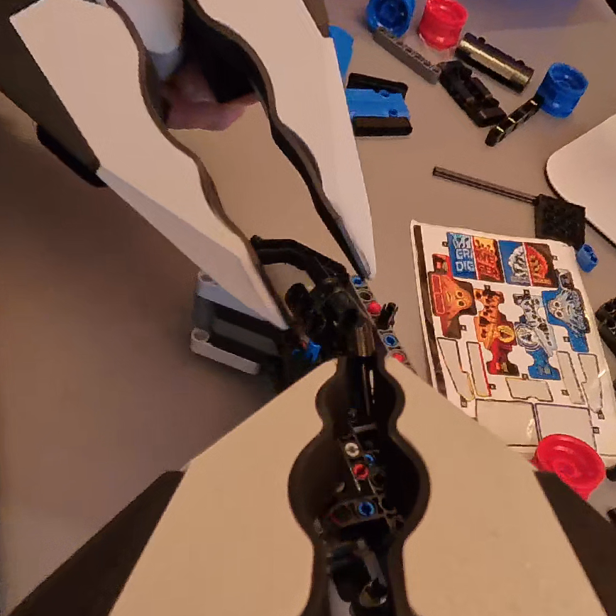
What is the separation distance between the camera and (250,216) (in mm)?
318

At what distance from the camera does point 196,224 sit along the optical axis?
16.7cm

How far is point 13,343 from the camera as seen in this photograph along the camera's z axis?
25.1cm

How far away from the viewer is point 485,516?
8.0 centimetres

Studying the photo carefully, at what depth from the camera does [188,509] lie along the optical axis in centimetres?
8.4

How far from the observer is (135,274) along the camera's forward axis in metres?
0.28

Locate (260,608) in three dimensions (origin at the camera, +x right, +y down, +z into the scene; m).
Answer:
(-0.006, 0.038, 0.067)

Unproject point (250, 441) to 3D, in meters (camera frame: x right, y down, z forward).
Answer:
(-0.010, 0.024, 0.099)

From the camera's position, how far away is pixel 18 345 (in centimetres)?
25.1

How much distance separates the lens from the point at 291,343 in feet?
0.72

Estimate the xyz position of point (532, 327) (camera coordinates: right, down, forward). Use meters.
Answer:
(0.124, 0.012, 0.307)

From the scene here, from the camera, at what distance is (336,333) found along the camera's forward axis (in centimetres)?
15.2
